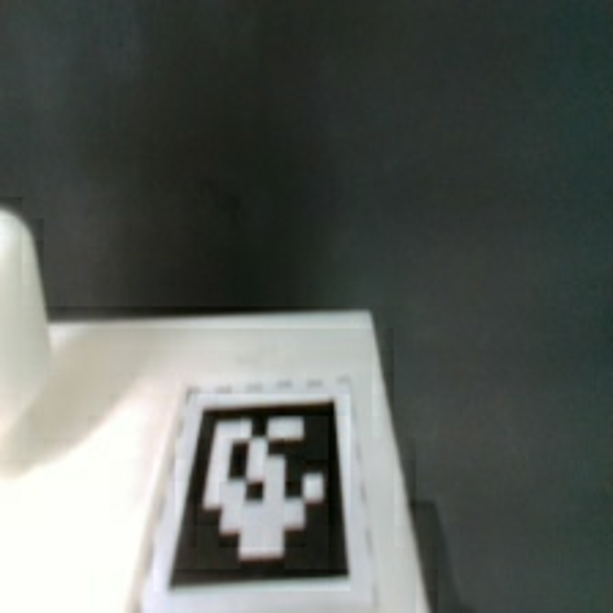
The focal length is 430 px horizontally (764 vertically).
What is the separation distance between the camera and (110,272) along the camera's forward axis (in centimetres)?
13.9

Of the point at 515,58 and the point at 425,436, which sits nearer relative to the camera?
the point at 515,58

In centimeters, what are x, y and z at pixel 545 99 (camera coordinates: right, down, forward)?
(7.1, -3.4, 13.1)

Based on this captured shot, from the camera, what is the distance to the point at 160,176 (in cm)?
13.2

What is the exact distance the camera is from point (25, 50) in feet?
0.398

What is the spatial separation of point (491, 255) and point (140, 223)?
113 mm

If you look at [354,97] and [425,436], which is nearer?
[354,97]

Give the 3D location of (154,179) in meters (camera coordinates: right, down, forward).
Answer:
(-0.048, -0.021, 0.132)

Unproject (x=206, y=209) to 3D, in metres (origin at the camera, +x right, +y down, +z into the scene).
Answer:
(-0.033, -0.016, 0.135)

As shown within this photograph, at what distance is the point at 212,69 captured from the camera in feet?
0.409

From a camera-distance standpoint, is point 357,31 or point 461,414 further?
point 461,414

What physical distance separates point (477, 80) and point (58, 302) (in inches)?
5.39

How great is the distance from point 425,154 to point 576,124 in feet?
0.152

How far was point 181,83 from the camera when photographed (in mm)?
125

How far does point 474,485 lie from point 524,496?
0.020 m

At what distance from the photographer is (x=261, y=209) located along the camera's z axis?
0.445 feet

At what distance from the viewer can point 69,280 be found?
0.139m

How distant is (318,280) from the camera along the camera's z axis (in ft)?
0.468

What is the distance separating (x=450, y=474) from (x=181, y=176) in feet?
0.375

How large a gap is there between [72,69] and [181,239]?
0.131 feet

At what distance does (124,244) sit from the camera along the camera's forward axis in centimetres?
13.7
